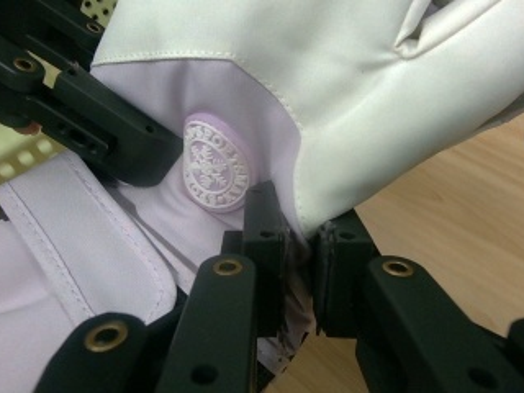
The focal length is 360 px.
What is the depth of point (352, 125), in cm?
8.2
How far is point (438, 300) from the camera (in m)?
0.062
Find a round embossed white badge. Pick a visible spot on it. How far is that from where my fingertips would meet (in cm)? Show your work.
Where the fingertips would meet: pixel (284, 216), depth ~ 11.2 cm
Round embossed white badge: pixel (215, 161), depth ~ 10.6 cm
Ahead = object depth - fingertip depth = 10.6 - 11.2 = -0.6 cm
Right of the fingertips ~ -2.1 cm
Down from the fingertips ~ -1.7 cm
Total distance = sqrt(ahead**2 + right**2 + down**2) = sqrt((-0.6)**2 + (-2.1)**2 + (-1.7)**2) = 2.8 cm
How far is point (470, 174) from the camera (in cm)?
27.1
